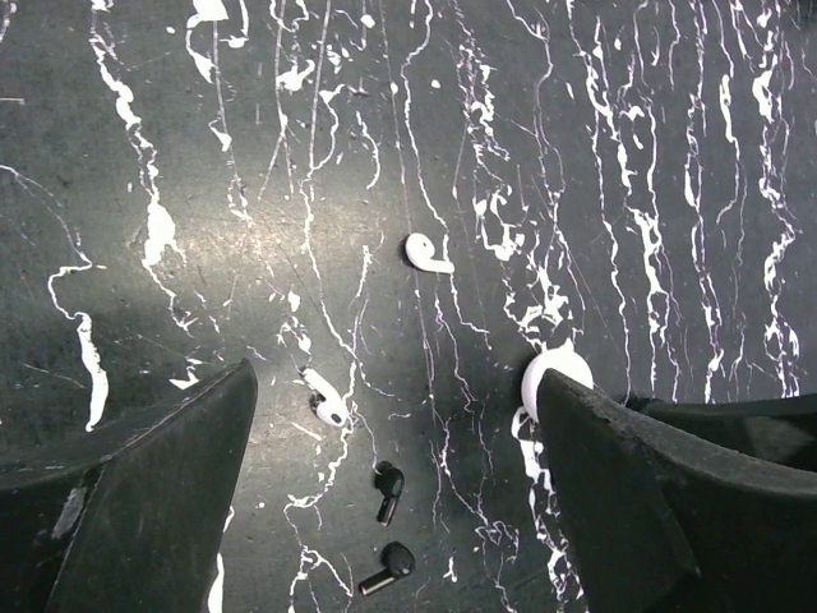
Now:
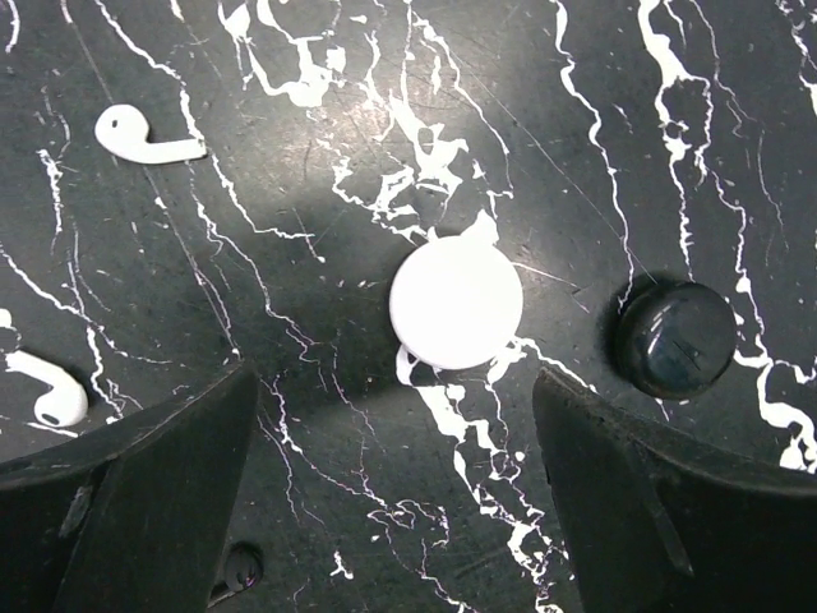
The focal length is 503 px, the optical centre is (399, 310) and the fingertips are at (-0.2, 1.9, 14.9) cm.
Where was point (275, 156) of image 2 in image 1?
[481, 282]
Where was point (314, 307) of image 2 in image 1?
[479, 376]
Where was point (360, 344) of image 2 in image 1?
[497, 405]
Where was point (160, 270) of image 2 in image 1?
[405, 334]
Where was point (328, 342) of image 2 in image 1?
[481, 401]
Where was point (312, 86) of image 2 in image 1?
[506, 249]
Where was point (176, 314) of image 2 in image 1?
[406, 364]
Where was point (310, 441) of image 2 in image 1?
[456, 467]
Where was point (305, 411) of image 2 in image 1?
[458, 445]
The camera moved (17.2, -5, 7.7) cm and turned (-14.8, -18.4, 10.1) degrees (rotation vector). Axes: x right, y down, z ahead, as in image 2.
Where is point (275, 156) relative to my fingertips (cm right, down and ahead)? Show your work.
Same point in image 1: (481, 282)
Lens distortion: small
Without the rotation = (481, 282) rotated by (14.8, 18.4, -10.1) degrees = (653, 102)
Parallax in x = 653 - 275 = 378 px
Pixels from centre = 653 - 399 = 254 px
Depth = (focal length × move right - pixels from centre × move ahead) / parallax = (503 × 17.2 - 254 × 7.7) / 378 = (8651.6 - 1955.8) / 378 = 6695.8 / 378 = 17.7 cm
Right of the camera = (x - centre x) × depth / focal length = (275 - 399) × 17.7 / 503 = -4.4 cm
Down from the camera = (y - centre y) × depth / focal length = (156 - 310) × 17.7 / 503 = -5.4 cm
Offset = (right, down, depth) - fingertips = (-4.4, -5.4, 17.7) - (-0.2, 1.9, 14.9) = (-4.2, -7.3, 2.8) cm
Between the fingers? no
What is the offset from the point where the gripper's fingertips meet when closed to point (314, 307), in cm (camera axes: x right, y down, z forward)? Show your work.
Same point in image 1: (479, 376)
Lens distortion: small
Without the rotation = (479, 376) rotated by (14.8, 18.4, -10.1) degrees = (661, 212)
Parallax in x = 661 - 314 = 347 px
Pixels from centre = 661 - 399 = 262 px
Depth = (focal length × move right - pixels from centre × move ahead) / parallax = (503 × 17.2 - 262 × 7.7) / 347 = (8651.6 - 2017.4) / 347 = 6634.2 / 347 = 19.1 cm
Right of the camera = (x - centre x) × depth / focal length = (314 - 399) × 19.1 / 503 = -3.2 cm
Down from the camera = (y - centre y) × depth / focal length = (307 - 310) × 19.1 / 503 = -0.1 cm
Offset = (right, down, depth) - fingertips = (-3.2, -0.1, 19.1) - (-0.2, 1.9, 14.9) = (-3.0, -2.0, 4.2) cm
Between the fingers? no
